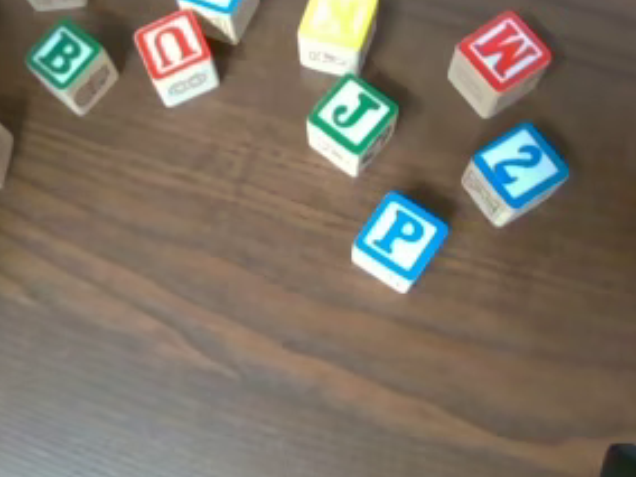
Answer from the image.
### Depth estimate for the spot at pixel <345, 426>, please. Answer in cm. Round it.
33 cm

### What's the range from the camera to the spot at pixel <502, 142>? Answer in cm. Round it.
33 cm

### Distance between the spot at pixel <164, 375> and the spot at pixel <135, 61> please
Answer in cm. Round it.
16 cm

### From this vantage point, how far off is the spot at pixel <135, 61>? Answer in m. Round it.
0.37 m

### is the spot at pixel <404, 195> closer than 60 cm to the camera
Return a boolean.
True

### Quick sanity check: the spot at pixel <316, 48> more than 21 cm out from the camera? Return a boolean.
True

